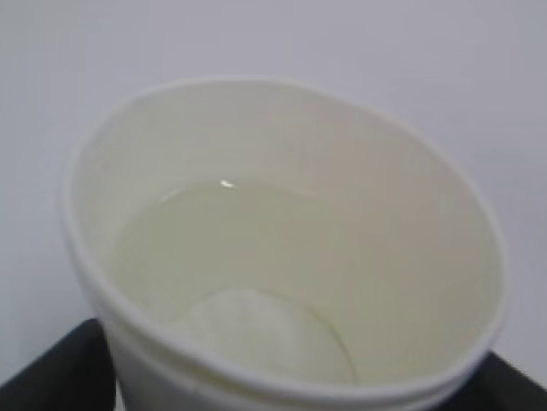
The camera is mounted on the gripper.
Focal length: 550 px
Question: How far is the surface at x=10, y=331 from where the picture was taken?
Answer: About 0.153 m.

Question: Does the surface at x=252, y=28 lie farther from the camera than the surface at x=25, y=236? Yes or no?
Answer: Yes.

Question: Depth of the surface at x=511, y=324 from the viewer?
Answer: About 0.181 m.

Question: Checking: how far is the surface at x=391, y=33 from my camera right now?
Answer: About 0.346 m.

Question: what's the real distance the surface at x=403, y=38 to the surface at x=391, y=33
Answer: About 0.009 m.

